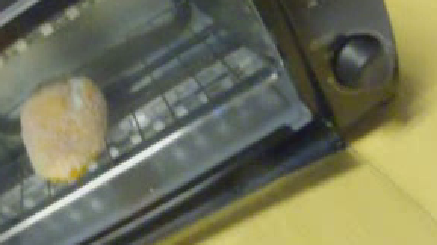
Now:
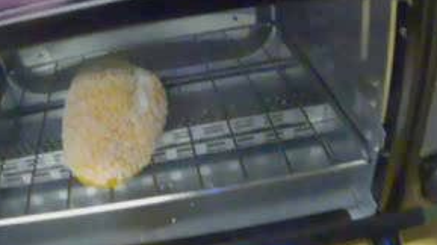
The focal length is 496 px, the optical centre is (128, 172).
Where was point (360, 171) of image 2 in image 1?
[285, 87]
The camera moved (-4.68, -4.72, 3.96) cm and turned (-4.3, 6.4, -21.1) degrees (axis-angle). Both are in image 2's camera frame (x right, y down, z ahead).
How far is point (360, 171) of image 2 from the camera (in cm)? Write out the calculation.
Match in image 1: (285, 87)
Lens distortion: too large to triangulate
Estimated depth ≈ 26.1 cm
